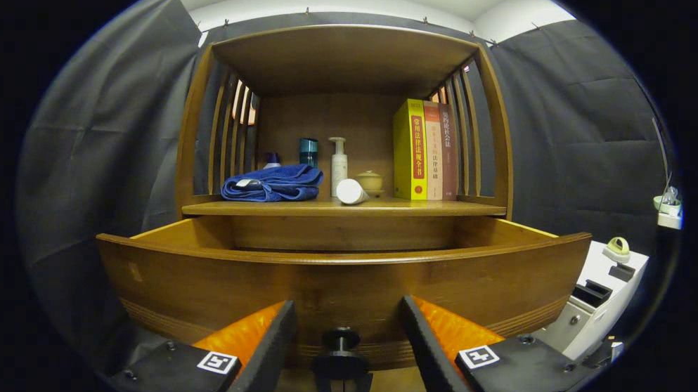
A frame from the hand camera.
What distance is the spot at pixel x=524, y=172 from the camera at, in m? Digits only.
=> 0.921
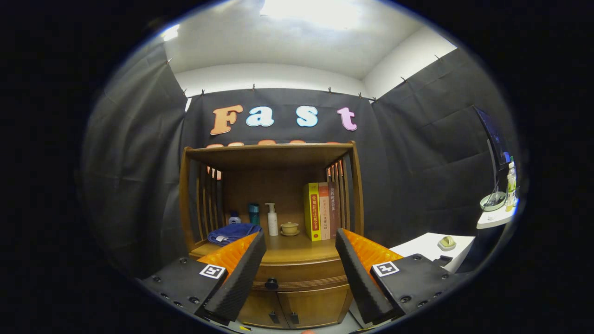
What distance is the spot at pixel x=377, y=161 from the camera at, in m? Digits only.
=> 1.278
